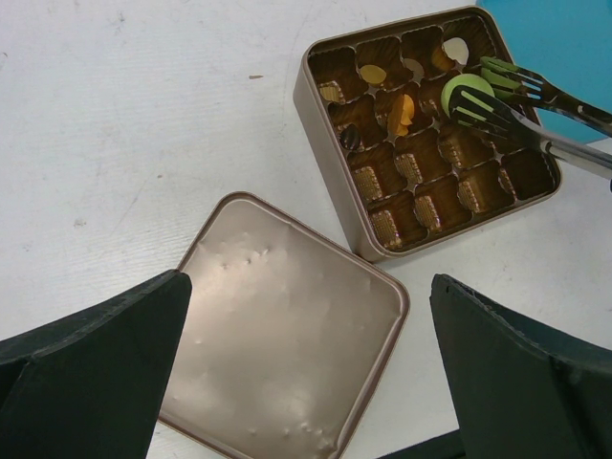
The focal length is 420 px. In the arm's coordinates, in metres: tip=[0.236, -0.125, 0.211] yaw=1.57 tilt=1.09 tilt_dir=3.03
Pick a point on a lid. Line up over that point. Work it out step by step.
Lid: pixel (297, 315)
Where the gripper would land: (267, 300)
Offset right in the picture ≈ 0.026 m
Offset up in the picture ≈ -0.011 m
Picture right, in the arm's axes = (cos(yaw), sin(yaw)) = (cos(1.57), sin(1.57)) = (0.001, 1.000)
Picture up, in the arm's axes = (-sin(yaw), cos(yaw)) = (-1.000, 0.001)
Move = offset right * picture right + offset up * picture up = 0.026 * (0.001, 1.000) + (-0.011) * (-1.000, 0.001) = (0.011, 0.026) m
Goal = tip + move = (0.236, -0.125) + (0.011, 0.026) = (0.247, -0.099) m
Length of the move = sqrt(0.011^2 + 0.026^2) = 0.028 m
Lined up to begin with (within 0.02 m)? 0.028 >= 0.02, so no
